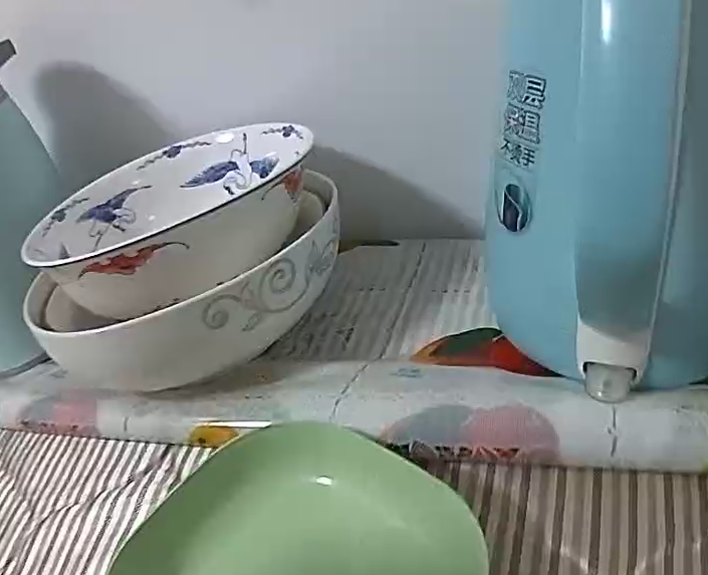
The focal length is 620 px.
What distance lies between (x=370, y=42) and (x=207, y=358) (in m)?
0.216

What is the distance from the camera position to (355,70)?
384mm

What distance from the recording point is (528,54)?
0.241 meters

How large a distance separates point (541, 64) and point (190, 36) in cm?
26.2

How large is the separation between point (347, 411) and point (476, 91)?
0.218 metres

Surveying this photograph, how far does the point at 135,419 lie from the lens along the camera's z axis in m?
0.314

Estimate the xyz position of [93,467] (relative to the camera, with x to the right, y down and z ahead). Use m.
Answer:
(-0.152, 0.091, 0.321)

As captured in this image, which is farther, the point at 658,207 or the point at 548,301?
the point at 548,301

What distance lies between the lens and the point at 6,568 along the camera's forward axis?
28.0 cm

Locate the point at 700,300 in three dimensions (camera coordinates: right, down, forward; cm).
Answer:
(14.5, -0.1, 23.3)

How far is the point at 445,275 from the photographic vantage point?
387 millimetres

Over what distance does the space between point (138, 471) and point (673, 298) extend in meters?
0.277

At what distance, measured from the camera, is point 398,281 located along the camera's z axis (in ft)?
1.289

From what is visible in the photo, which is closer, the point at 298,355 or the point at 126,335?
the point at 126,335

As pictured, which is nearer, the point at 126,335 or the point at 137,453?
the point at 126,335

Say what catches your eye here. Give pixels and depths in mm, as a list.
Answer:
- blue kettle (629,174): 165 mm
- green plate (292,565): 242 mm
- fruit-patterned mat (364,395): 279 mm

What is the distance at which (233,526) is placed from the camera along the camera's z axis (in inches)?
10.29

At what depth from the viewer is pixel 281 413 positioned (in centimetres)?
28.5
